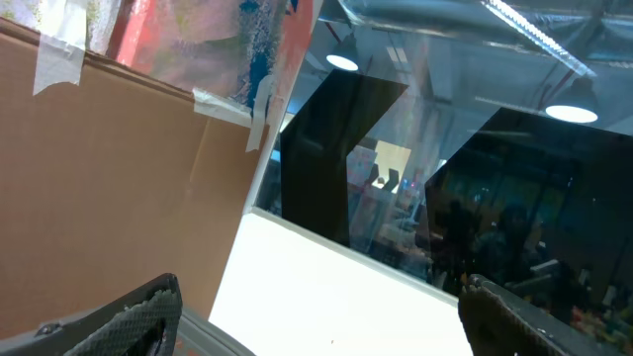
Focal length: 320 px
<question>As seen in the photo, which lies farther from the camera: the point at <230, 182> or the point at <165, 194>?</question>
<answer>point at <230, 182></answer>
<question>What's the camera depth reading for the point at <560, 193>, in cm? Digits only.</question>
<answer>64.3</answer>
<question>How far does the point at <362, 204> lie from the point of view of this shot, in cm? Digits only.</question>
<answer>80.0</answer>
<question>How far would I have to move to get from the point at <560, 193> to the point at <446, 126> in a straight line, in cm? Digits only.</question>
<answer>26.3</answer>
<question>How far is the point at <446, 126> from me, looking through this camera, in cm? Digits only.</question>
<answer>73.3</answer>
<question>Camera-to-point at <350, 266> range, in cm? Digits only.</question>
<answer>78.7</answer>
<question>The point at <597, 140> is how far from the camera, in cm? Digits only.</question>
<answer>62.5</answer>
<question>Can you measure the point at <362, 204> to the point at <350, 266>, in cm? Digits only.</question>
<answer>15.5</answer>
